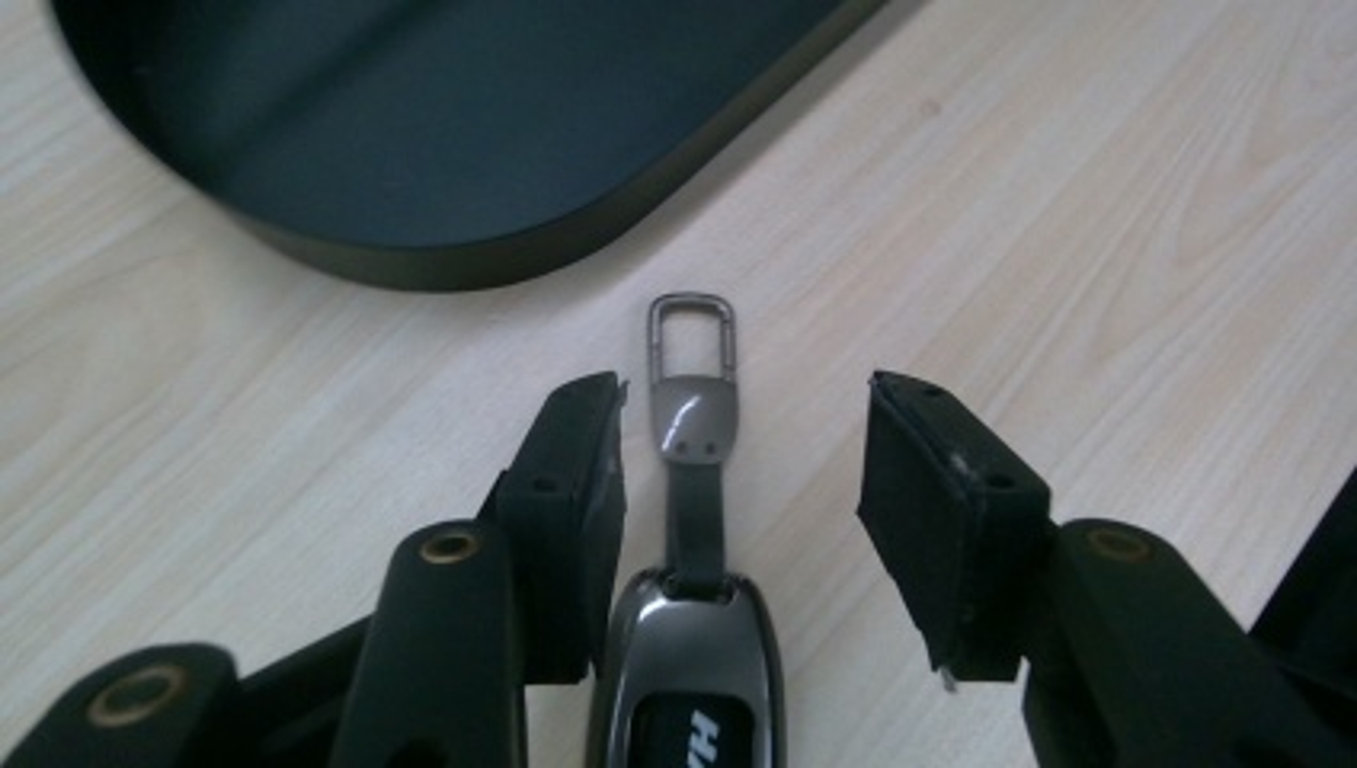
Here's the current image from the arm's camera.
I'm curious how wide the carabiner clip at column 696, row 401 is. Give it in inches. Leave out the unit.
0.8
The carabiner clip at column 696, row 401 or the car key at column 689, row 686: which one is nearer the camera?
car key
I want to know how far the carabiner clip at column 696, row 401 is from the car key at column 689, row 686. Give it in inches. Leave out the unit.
2.4
